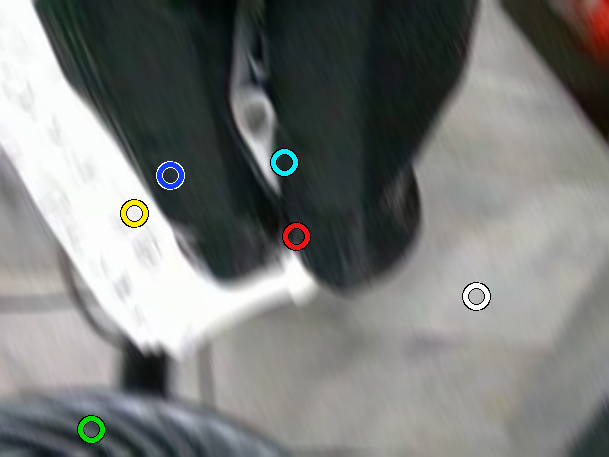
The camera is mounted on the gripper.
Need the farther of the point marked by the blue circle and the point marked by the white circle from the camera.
point marked by the white circle
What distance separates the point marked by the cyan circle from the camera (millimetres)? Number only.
70
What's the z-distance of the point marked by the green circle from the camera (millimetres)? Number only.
327
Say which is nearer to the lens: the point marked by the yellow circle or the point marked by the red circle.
point marked by the red circle
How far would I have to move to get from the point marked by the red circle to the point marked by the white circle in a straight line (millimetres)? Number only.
1010
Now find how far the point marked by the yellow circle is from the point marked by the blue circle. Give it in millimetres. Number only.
40
